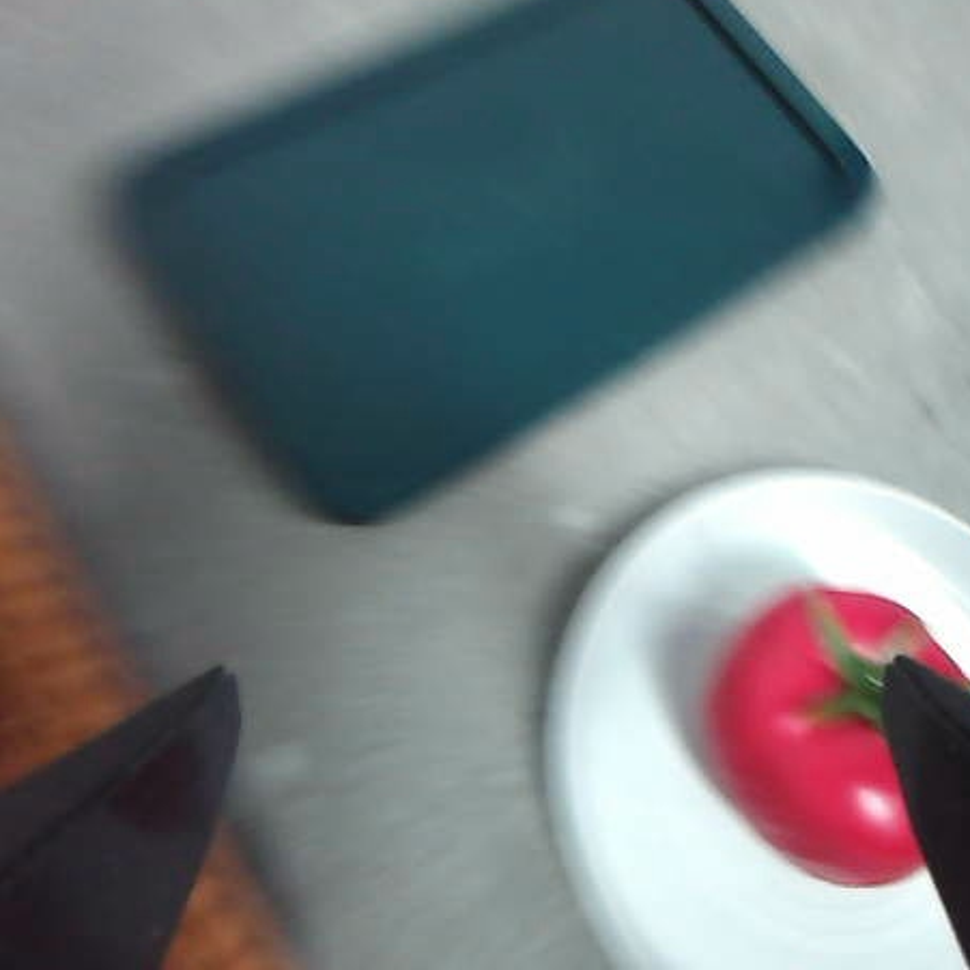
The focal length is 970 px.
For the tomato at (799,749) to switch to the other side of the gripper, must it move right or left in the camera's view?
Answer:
left
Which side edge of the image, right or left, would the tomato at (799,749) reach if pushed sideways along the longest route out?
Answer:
left
